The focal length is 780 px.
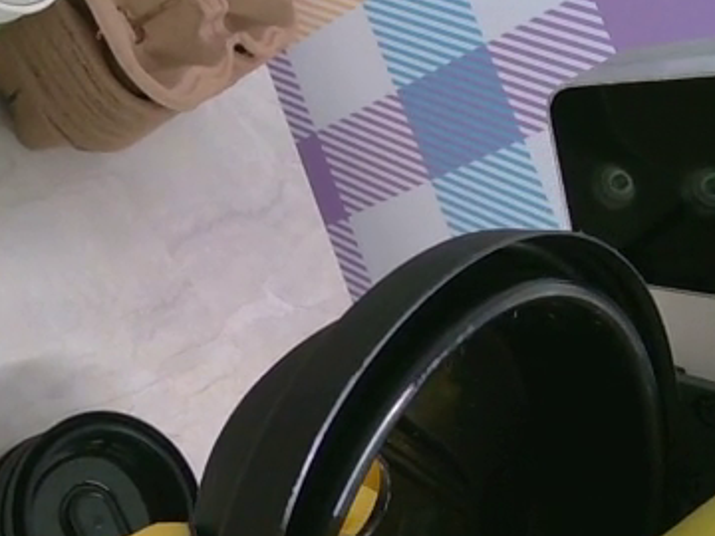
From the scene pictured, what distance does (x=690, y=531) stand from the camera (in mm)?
115

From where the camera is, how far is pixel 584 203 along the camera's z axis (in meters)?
0.164

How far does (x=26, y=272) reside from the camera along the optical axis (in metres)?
0.384

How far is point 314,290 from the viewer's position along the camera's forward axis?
628 millimetres

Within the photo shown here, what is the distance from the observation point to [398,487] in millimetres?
127

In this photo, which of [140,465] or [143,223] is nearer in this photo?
[140,465]

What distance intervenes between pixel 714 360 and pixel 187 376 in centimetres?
34.9

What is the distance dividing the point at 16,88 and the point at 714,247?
0.355 meters

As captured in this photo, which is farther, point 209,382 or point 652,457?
point 209,382

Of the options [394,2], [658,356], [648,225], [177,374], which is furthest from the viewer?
[394,2]

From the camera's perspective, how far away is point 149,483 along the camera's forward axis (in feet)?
1.129

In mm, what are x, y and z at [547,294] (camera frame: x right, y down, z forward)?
(23, 3, 101)

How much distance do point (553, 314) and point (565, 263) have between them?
1.2cm

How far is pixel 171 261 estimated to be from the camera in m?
0.489

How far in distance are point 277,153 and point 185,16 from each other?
234 mm

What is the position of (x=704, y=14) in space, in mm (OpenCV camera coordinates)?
(252, -186, 615)

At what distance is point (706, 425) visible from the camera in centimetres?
15.3

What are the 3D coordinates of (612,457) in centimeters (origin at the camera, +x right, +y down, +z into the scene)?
(4.3, 3.3, 14.1)

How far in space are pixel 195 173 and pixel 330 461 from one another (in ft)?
1.602

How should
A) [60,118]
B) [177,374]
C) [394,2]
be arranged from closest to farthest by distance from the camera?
[60,118] → [177,374] → [394,2]

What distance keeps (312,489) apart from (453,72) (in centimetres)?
65.9

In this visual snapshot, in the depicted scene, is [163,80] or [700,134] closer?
[700,134]

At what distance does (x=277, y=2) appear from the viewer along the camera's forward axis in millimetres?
517
